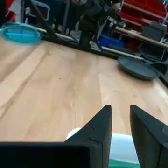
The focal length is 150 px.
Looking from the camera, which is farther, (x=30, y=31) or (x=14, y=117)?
(x=30, y=31)

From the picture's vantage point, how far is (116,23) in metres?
0.548

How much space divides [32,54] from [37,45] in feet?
0.322

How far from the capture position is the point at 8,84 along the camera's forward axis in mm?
367

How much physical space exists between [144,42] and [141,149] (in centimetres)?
360.6

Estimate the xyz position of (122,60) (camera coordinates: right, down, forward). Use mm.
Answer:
(176, -108, 674)

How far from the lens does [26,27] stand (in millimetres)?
686

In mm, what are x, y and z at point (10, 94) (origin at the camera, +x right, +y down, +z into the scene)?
(-150, 21, 340)

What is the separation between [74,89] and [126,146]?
22.1cm

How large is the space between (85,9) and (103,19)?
70 millimetres

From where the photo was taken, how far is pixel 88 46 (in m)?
0.715

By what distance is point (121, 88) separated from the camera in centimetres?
48.7

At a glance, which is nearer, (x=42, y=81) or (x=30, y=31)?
(x=42, y=81)

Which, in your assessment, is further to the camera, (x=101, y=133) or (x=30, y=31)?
(x=30, y=31)

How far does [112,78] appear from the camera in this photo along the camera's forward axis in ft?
1.772

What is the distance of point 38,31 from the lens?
0.685 meters

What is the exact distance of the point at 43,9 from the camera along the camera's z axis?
2509 millimetres

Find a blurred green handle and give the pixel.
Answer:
[120,164]
